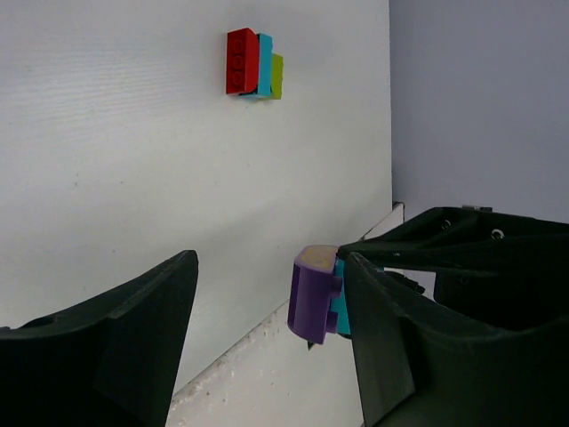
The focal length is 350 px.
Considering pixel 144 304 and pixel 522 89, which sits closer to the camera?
pixel 144 304

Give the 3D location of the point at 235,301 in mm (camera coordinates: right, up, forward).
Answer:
(-58, -104, 442)

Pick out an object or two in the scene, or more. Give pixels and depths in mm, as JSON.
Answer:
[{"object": "purple brick", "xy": [311, 294], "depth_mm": 147}]

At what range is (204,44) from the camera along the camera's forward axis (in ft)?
1.13

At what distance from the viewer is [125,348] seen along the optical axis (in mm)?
82

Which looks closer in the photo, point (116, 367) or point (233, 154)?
point (116, 367)

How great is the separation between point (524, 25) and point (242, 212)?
21.13 inches

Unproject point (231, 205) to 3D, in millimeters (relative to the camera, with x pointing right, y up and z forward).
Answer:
(-58, 17, 409)

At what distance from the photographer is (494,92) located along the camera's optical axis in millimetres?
602

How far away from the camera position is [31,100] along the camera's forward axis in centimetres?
24.6

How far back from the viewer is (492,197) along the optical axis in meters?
0.67

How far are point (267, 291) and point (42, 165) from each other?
313 mm

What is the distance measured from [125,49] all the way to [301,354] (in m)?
0.50

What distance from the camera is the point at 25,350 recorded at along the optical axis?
51 mm

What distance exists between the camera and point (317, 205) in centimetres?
54.6

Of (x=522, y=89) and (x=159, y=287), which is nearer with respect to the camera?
(x=159, y=287)

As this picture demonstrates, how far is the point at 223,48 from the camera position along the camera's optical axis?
14.29 inches

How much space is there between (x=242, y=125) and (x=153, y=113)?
111mm
